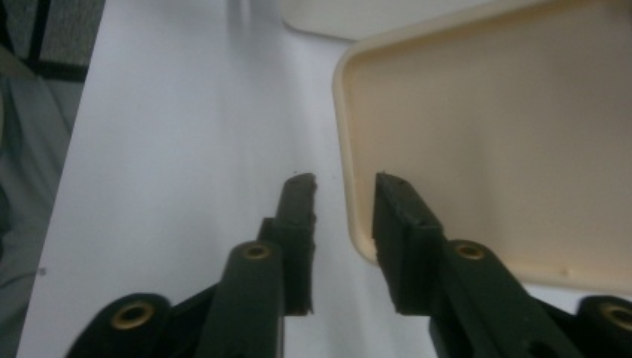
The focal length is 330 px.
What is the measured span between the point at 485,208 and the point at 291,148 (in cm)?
12.7

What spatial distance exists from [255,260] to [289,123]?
0.494ft

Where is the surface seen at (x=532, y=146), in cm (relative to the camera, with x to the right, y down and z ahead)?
(7.1, -1.0, 10.4)

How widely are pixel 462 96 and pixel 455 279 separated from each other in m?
0.073

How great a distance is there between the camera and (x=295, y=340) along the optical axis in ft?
0.509

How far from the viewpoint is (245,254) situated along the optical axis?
72mm

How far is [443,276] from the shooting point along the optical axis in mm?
68

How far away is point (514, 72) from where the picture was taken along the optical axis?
0.105 m

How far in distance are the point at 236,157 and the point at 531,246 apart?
14.7 cm

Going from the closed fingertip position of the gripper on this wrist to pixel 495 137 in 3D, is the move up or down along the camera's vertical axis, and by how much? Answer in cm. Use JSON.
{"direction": "up", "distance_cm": 2.0}

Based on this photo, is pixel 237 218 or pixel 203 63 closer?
pixel 237 218

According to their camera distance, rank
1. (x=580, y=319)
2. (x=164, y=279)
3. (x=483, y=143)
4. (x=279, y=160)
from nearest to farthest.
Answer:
1. (x=580, y=319)
2. (x=483, y=143)
3. (x=164, y=279)
4. (x=279, y=160)

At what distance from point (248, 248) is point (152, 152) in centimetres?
12.6

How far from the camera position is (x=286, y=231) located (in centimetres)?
7.8

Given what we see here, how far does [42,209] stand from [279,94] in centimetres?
15.5

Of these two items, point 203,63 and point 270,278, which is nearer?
point 270,278

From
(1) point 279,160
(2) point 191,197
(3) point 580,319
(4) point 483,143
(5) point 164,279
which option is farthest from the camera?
(1) point 279,160

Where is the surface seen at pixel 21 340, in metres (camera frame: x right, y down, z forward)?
(-0.114, 0.063, 0.126)

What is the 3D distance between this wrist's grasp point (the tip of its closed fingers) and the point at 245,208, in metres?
0.080

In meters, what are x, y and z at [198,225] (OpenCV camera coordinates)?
(-0.059, 0.024, 0.164)

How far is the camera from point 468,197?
95 millimetres

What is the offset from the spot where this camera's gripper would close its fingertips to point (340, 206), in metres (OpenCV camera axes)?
(0.006, 0.010, 0.083)

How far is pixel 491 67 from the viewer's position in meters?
0.107

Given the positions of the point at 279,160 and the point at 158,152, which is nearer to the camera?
the point at 158,152

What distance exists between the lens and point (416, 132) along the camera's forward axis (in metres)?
0.119

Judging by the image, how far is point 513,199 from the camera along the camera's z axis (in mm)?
108

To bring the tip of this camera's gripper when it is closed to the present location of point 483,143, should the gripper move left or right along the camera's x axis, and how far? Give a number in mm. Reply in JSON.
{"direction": "right", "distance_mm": 49}
